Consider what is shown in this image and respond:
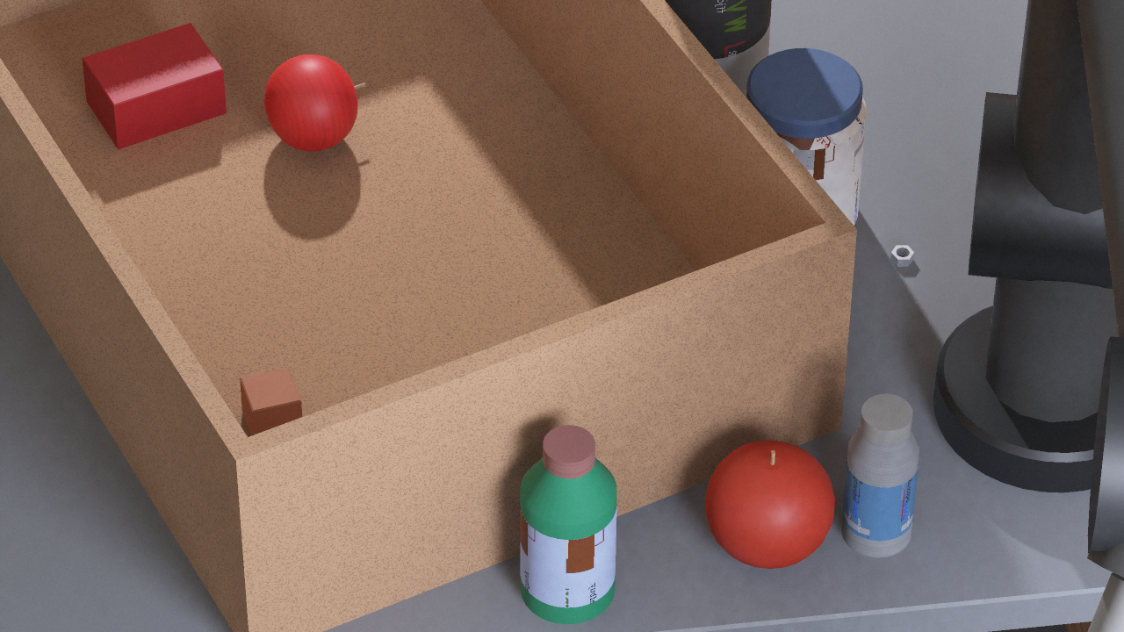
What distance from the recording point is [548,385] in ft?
7.649

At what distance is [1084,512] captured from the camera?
2.449 m

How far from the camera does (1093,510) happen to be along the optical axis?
1.988 metres

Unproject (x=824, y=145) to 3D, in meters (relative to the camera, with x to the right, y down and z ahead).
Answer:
(0.164, -0.107, 2.539)

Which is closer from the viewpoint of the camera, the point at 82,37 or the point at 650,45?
the point at 650,45

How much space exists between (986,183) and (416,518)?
382 millimetres

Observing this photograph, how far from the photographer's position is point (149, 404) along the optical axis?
2.375m

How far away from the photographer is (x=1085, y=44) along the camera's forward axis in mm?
2059

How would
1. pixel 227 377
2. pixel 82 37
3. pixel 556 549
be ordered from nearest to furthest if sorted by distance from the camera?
1. pixel 556 549
2. pixel 227 377
3. pixel 82 37

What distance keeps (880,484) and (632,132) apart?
346 millimetres

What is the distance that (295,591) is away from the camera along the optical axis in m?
2.341

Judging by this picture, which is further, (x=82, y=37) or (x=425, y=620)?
(x=82, y=37)

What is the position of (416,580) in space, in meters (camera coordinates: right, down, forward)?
(-0.086, 0.156, 2.389)

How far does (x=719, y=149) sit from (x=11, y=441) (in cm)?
46.9

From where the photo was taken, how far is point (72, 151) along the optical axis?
2666mm

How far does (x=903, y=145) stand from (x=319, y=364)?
1.413 feet

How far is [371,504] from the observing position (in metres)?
2.324

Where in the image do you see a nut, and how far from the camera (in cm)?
(902, 252), 260.4 cm
